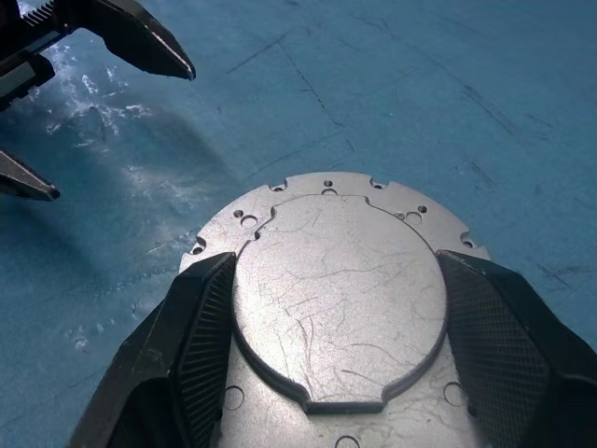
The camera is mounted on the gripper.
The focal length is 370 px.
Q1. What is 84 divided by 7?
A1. 12

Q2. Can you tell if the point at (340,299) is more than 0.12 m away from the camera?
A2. No.

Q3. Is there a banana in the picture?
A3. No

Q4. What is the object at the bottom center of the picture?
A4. A round, silvery metal part

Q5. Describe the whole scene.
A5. A scratched, silvery metal part with a raised round middle and small holes near its edge sits between two black, textured gripper fingers. The surface behind it is blue and scuffed, with a few dark marks. Black pointed jaws of another tool reach in from the upper left.

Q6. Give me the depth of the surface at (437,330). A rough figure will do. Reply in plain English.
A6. The surface at (437,330) is at a depth of 0.09 m.

